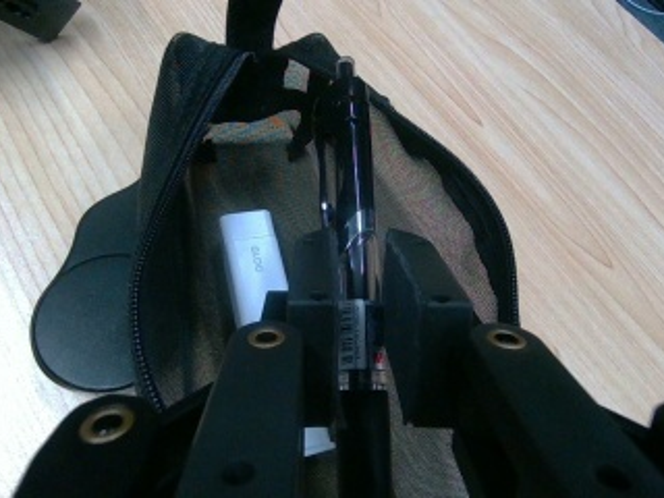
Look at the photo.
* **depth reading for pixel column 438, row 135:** 24 centimetres
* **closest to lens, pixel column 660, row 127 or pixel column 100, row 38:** Pixel column 100, row 38
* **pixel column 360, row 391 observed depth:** 10 centimetres
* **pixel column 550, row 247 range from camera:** 22 centimetres
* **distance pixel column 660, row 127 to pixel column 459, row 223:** 24 centimetres
